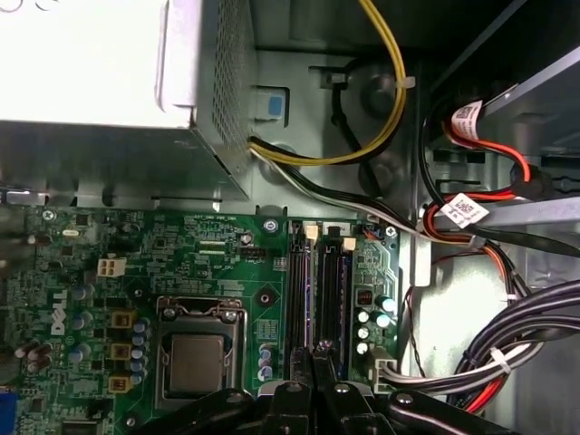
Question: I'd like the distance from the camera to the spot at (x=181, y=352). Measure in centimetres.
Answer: 20.6 centimetres

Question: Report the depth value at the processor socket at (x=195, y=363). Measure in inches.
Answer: 8.1 inches

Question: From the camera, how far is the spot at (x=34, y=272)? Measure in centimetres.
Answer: 21.2 centimetres

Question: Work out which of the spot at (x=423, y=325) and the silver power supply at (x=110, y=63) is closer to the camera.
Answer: the silver power supply at (x=110, y=63)

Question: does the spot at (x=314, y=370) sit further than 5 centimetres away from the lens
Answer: yes

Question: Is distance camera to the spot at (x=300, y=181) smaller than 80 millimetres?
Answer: no

